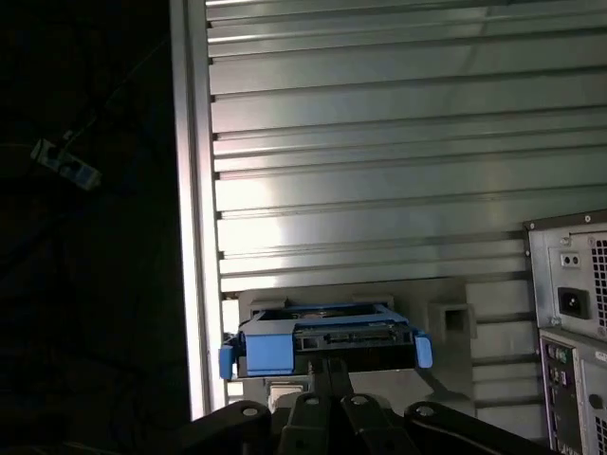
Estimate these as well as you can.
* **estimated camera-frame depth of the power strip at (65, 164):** 121.8 centimetres
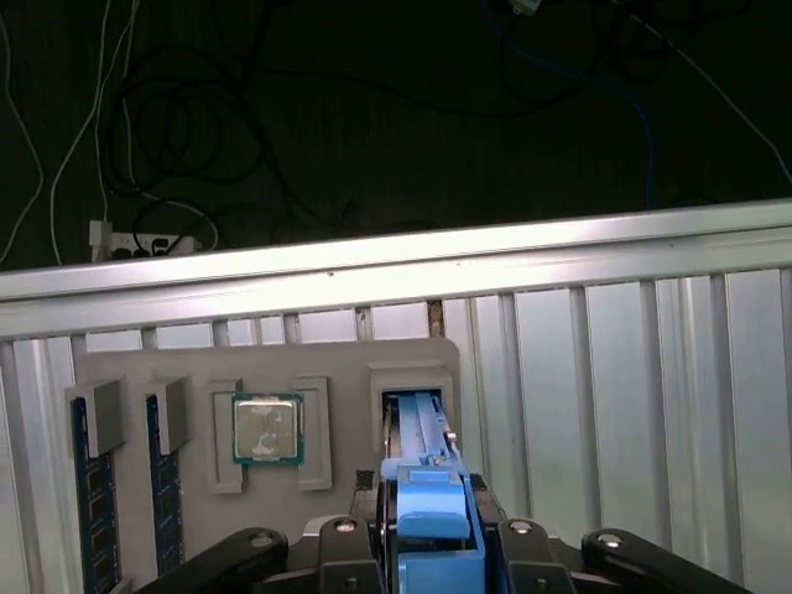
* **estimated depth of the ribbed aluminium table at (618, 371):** 27.5 centimetres
